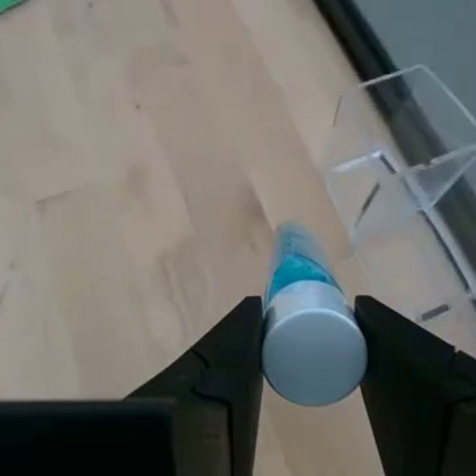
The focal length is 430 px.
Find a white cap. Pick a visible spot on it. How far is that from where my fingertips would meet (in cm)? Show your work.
Where the fingertips would meet: at (306, 311), depth ≈ 10.9 cm
White cap: at (314, 344), depth ≈ 8.5 cm
Forward = object depth - fingertip depth = 8.5 - 10.9 = -2.4 cm
Right of the fingertips ≈ -0.1 cm
Down from the fingertips ≈ 0.3 cm
Total distance = √(forward² + right² + down²) = √((-2.4)² + (-0.1)² + 0.3²) = 2.4 cm
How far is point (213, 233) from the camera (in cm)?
28.0
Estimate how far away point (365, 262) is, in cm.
27.6
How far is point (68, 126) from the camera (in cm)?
30.4
